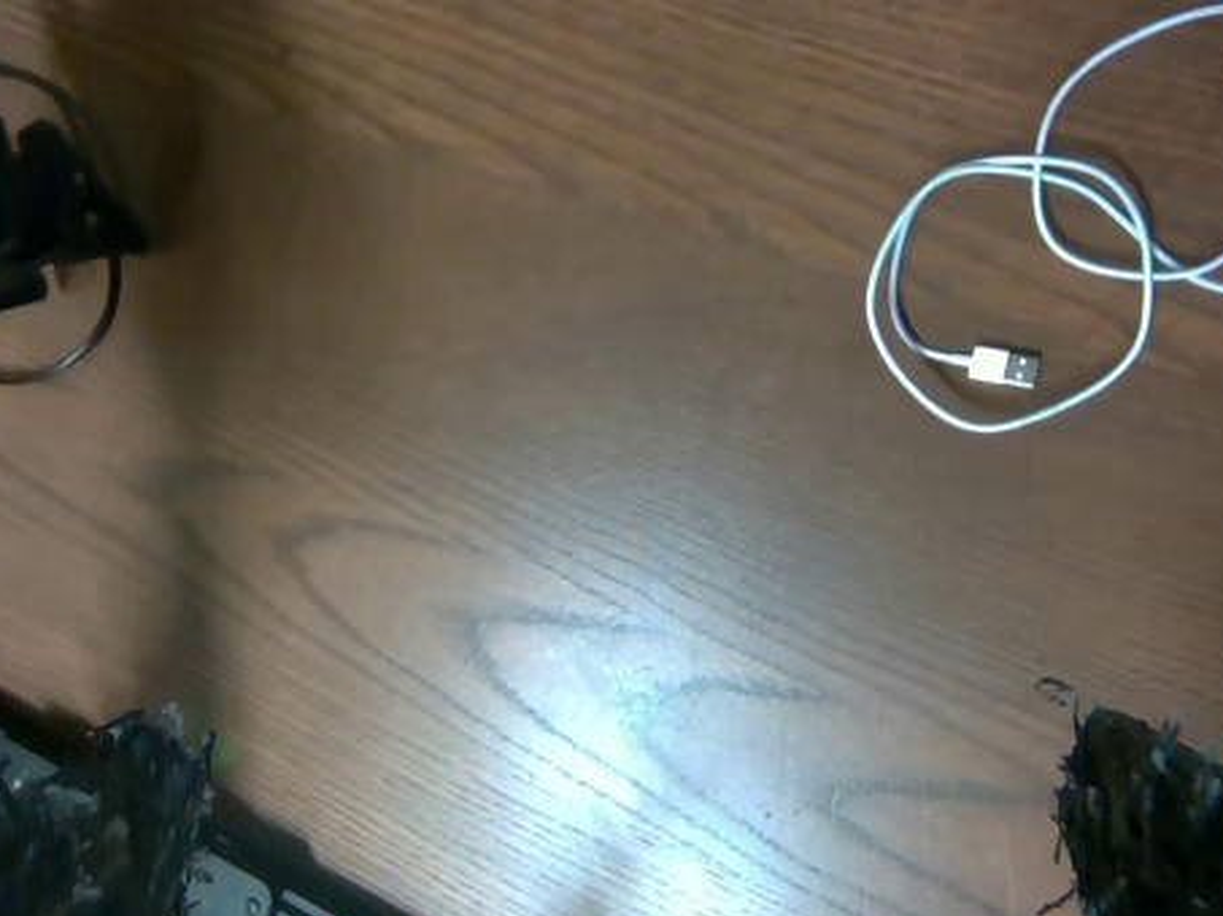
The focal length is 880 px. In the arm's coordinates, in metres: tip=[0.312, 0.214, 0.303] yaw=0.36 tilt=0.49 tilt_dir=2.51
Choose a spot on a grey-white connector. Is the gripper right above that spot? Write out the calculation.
Grey-white connector: pixel (1002, 366)
Going straight down, the gripper lands at: (805, 546)
Error right in the picture ≈ 0.081 m
Error up in the picture ≈ 0.078 m
Picture right, in the arm's axes = (cos(yaw), sin(yaw)) = (cos(0.36), sin(0.36)) = (0.936, 0.352)
Picture up, in the arm's axes = (-sin(yaw), cos(yaw)) = (-0.352, 0.936)
Move = error right · picture right + error up · picture up = 0.081 · (0.936, 0.352) + 0.078 · (-0.352, 0.936) = (0.048, 0.102) m
New position = tip + move = (0.312, 0.214) + (0.048, 0.102) = (0.360, 0.316) m
Length of the move = √(0.048² + 0.102²) = 0.113 m
Lined up (within 0.02 m)? 0.113 ≥ 0.02, so no
